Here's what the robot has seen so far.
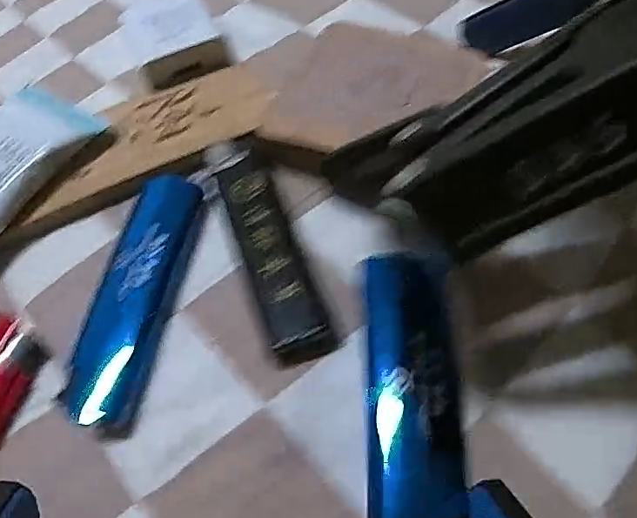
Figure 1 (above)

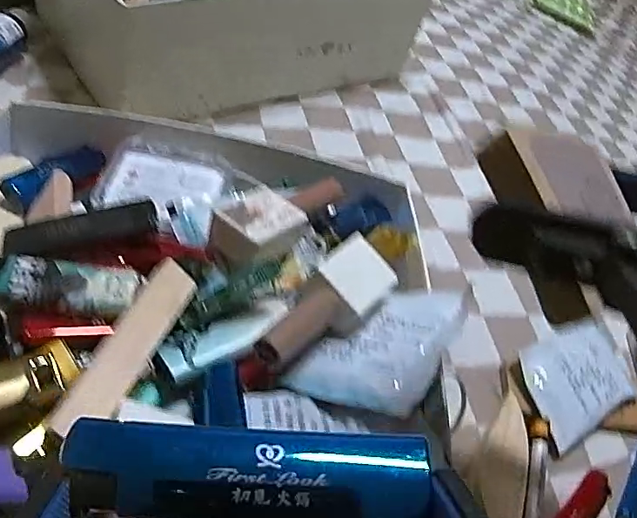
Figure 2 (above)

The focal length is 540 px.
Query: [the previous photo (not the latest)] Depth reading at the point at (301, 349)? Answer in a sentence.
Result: Seen from the camera, the point at (301, 349) lies at a depth of 12.9cm.
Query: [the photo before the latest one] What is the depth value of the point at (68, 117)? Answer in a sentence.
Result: The z-distance from the camera to the point at (68, 117) is 17.2cm.
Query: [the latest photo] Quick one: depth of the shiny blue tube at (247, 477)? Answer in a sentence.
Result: The estimated depth of the shiny blue tube at (247, 477) from the camera is 9.9cm.
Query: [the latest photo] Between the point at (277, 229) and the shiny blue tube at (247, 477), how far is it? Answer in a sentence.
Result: As the crow flies, the shiny blue tube at (247, 477) to the point at (277, 229) is 15.9cm.
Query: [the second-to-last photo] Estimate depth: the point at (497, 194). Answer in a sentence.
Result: The depth of the point at (497, 194) is 8.9cm.
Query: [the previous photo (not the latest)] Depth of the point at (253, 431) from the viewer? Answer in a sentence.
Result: The point at (253, 431) lies at roughly 12.2cm from the camera.
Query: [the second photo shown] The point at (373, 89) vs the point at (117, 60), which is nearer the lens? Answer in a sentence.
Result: From the camera's viewpoint, the closer of the point at (373, 89) and the point at (117, 60) is the point at (117, 60).
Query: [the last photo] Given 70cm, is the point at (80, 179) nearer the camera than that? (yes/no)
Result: yes
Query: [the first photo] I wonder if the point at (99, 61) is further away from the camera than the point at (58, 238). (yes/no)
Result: yes
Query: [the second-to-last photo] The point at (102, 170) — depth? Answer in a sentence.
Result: Along the camera's viewing axis, the point at (102, 170) is 16.7cm out.
